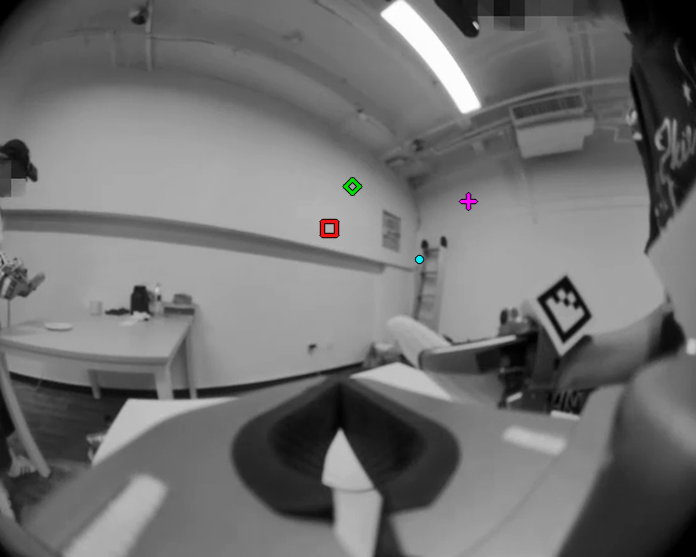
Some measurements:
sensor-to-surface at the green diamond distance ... 222 centimeters
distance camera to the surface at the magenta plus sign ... 246 centimeters
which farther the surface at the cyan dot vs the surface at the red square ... the surface at the cyan dot
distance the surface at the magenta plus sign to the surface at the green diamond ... 176 centimeters
